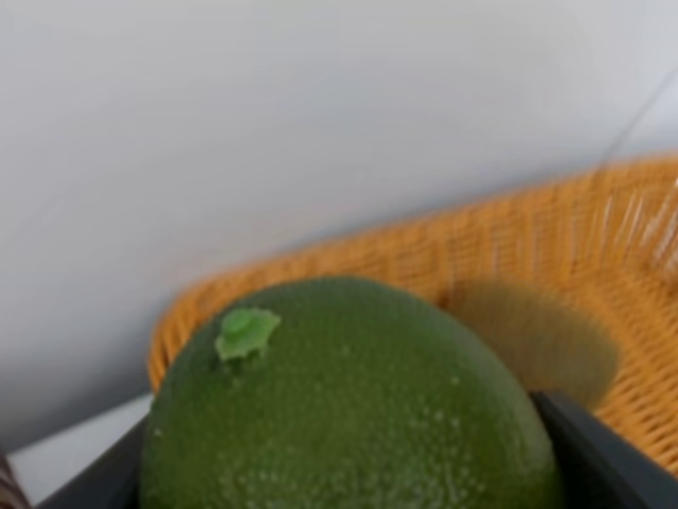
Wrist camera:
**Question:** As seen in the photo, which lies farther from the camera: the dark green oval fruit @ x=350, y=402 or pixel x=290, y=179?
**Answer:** Pixel x=290, y=179.

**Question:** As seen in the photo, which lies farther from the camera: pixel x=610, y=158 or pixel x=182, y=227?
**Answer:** Pixel x=610, y=158.

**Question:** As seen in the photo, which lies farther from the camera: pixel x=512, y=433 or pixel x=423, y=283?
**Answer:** Pixel x=423, y=283.

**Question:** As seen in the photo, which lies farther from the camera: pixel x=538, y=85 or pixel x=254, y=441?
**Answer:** Pixel x=538, y=85.

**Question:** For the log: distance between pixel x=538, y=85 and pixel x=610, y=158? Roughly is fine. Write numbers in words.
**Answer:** Ten centimetres.

